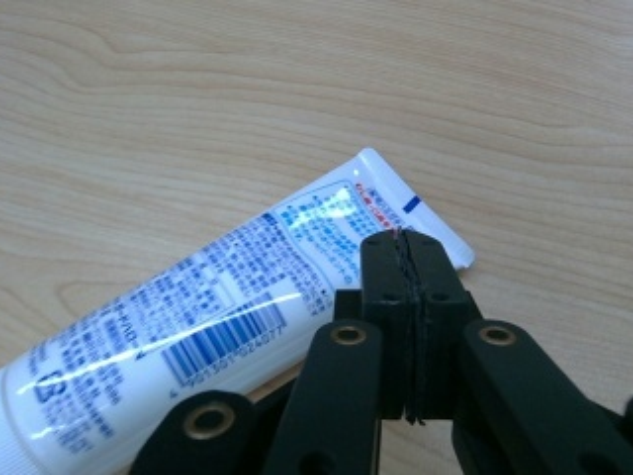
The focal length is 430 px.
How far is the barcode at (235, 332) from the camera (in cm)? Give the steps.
Real size ≈ 3.2 cm
Opposite edges: (170, 370), (277, 309)
Apparent size = √((277 − 170)² + (370 − 309)²) = 123 px
Depth = focal length × real size ÷ apparent size = 430 × 3.2 ÷ 123 = 11.2 cm
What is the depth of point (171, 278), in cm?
12.7
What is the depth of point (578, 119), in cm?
17.9
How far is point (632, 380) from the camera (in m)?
0.132
